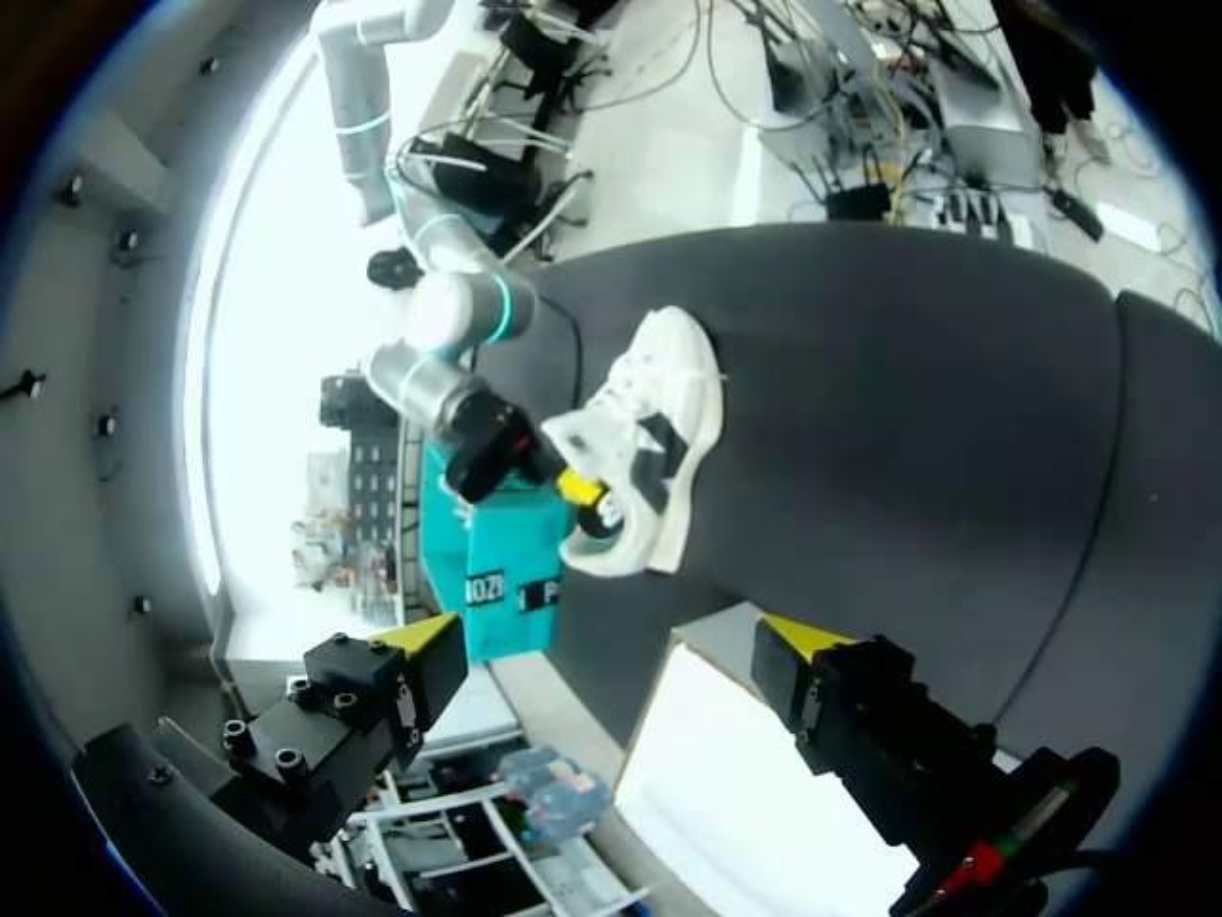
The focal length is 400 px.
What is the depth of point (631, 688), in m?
0.493
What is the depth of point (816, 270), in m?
0.297
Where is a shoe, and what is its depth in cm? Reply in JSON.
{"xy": [642, 438], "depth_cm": 38.4}
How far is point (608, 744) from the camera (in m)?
1.791
